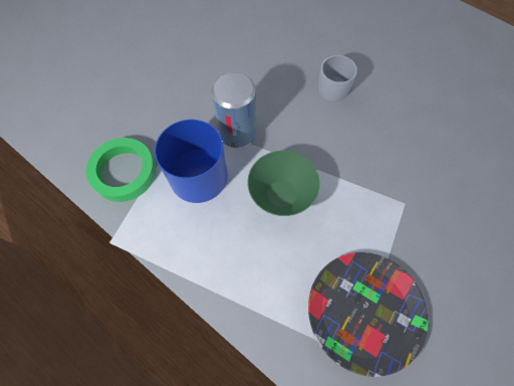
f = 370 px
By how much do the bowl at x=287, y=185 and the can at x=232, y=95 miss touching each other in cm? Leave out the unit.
5.3
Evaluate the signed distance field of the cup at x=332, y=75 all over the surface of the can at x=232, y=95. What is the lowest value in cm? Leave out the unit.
13.8
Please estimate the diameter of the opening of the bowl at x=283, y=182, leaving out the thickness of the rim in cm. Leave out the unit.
10.7
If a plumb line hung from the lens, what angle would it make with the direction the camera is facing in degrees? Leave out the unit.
23
